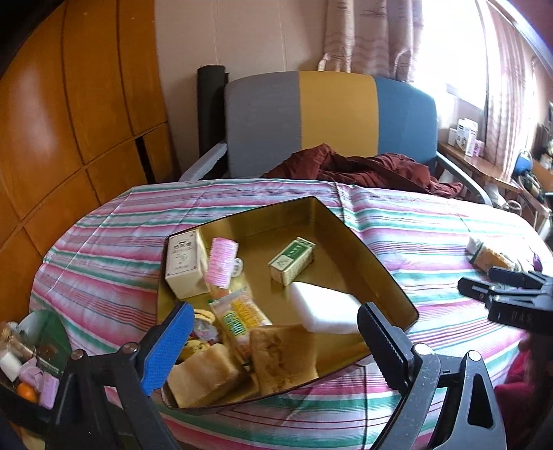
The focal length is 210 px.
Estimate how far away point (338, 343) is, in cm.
22.7
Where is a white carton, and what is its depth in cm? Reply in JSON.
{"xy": [187, 255], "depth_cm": 28.7}
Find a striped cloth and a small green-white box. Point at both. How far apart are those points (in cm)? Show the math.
Striped cloth: pixel (99, 275), depth ≈ 33.5 cm
Small green-white box: pixel (294, 258), depth ≈ 29.2 cm
Difference in the image plane ≈ 40.7 cm
Depth difference = 33.5 - 29.2 = 4.3 cm
Straight-line distance = √(difference in the image plane² + depth difference²) = √(40.7² + 4.3²) = 40.9 cm
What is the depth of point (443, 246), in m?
0.330
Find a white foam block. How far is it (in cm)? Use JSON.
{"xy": [325, 310], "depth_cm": 18.3}
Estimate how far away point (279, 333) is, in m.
0.181
